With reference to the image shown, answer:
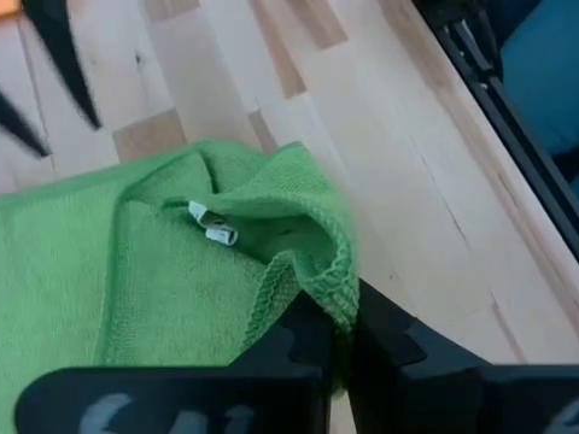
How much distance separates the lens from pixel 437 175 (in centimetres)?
24.3

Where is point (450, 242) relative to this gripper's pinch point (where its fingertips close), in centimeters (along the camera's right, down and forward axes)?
(8.4, -0.5, 12.1)

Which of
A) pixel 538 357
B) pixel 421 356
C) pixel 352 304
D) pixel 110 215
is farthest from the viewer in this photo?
pixel 110 215

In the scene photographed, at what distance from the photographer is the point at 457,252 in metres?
0.228

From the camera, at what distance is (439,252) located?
229 millimetres

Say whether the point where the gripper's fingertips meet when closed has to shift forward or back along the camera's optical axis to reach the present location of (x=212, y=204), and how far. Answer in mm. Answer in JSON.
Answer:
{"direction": "forward", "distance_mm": 112}

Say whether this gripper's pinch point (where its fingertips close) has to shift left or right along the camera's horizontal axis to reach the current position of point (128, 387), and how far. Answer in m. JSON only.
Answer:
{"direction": "left", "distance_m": 0.026}

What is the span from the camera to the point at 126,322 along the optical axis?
226 mm

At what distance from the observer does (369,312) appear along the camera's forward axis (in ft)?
0.256

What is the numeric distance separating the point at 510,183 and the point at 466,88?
0.071 m

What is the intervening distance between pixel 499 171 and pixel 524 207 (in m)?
0.026

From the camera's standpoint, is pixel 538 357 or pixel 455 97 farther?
pixel 455 97

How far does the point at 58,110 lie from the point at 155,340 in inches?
6.93

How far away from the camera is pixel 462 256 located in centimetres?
22.7

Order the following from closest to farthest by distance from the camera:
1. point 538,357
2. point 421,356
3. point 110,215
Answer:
point 421,356 < point 538,357 < point 110,215

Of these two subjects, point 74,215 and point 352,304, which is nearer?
point 352,304

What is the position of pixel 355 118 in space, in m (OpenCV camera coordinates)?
(0.043, -0.065, 0.258)

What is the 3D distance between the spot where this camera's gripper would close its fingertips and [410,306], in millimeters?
130

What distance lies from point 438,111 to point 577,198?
0.099m

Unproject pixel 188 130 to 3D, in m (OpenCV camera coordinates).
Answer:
(-0.067, -0.058, 0.263)

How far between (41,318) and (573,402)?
26.5 centimetres

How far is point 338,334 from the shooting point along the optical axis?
0.265ft

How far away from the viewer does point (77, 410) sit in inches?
1.41

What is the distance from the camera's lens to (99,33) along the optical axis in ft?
0.954

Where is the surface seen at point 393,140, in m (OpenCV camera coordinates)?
(0.067, -0.049, 0.251)

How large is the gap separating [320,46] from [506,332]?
0.218m

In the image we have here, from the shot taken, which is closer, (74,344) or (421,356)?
(421,356)
